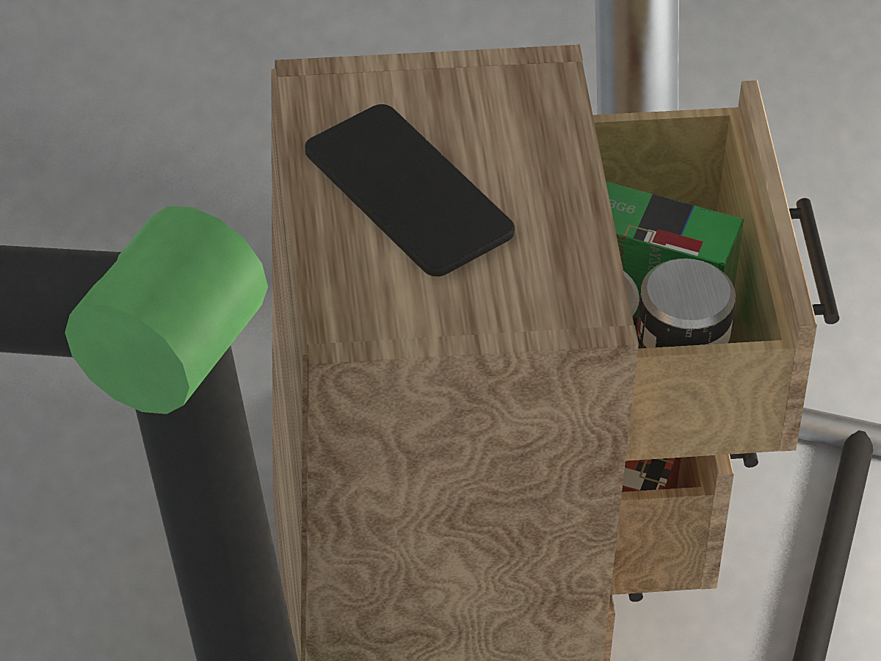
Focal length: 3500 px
Query: What distance is the phone near (410, 189) from the camera at?
Result: 2.44 m
Query: Camera distance of the surface at (304, 198)?
Result: 2.44 m
Query: How far apart are the phone near (410, 189) and the surface at (794, 289) in real space, point to point?
Result: 0.27 m
Query: Say how far the surface at (845, 568) is from the surface at (76, 247).
Result: 0.73 m
